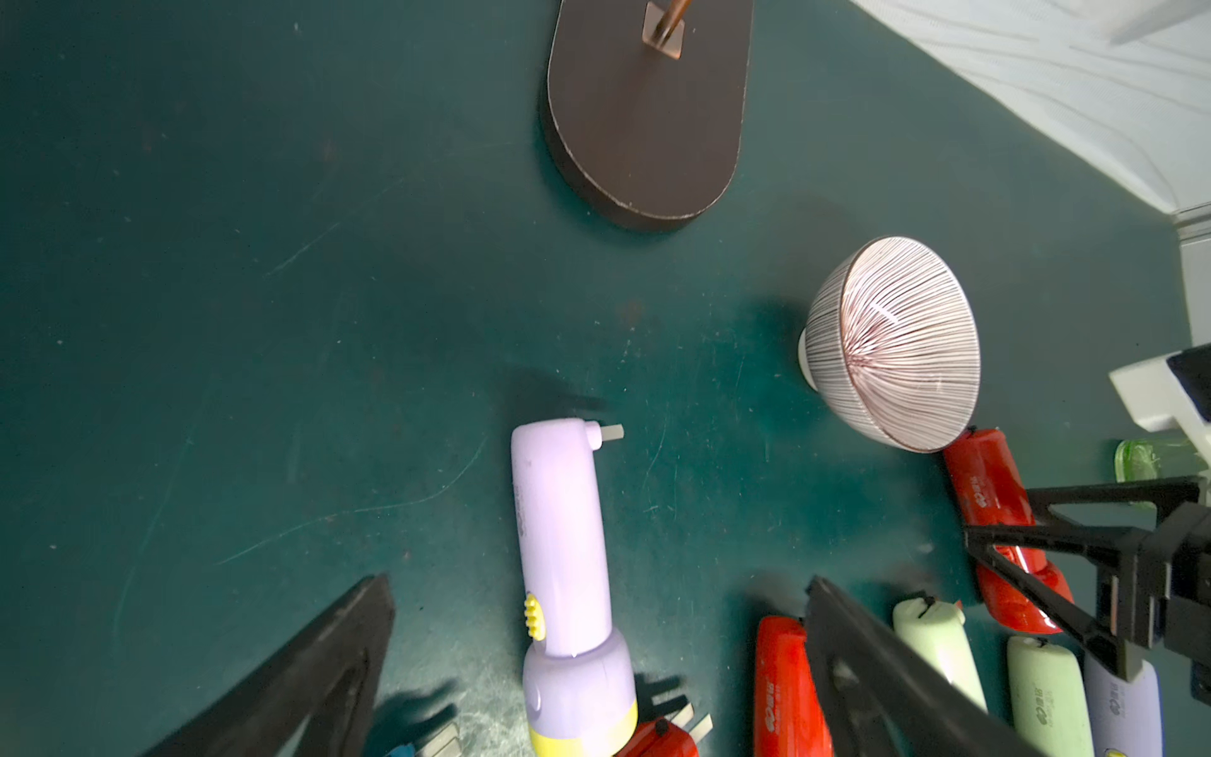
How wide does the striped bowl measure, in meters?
0.115 m
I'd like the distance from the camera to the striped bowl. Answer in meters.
0.274 m
